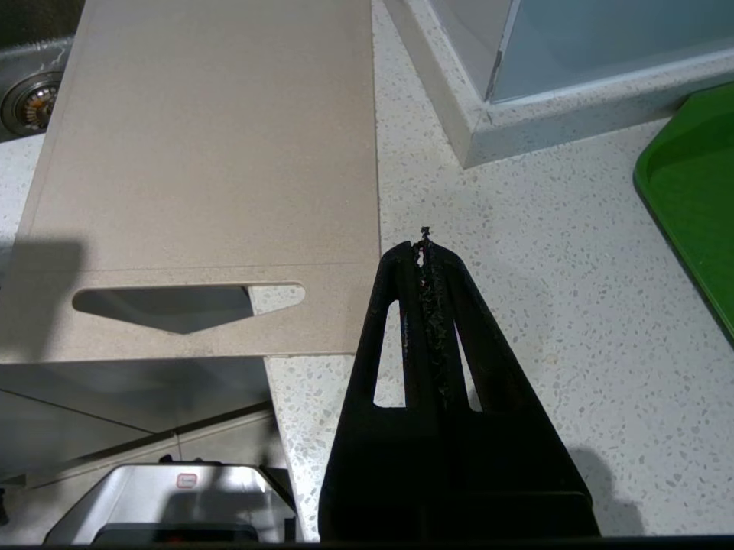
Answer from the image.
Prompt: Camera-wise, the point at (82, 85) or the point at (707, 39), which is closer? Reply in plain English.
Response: In the comparison between the point at (82, 85) and the point at (707, 39), the closer to the camera is the point at (707, 39).

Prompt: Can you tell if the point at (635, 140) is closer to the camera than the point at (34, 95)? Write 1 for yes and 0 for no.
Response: 1

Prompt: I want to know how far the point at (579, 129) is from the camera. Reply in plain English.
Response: From the viewpoint of this photo, the point at (579, 129) is 35.5 centimeters away.

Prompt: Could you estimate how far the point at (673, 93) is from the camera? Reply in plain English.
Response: Along the camera's viewing axis, the point at (673, 93) is 34.5 centimeters out.

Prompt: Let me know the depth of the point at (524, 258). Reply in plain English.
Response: Measured from the camera, the point at (524, 258) is 32.6 centimeters away.

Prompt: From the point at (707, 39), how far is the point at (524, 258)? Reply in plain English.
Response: The point at (707, 39) and the point at (524, 258) sit about 19.8 centimeters from each other.

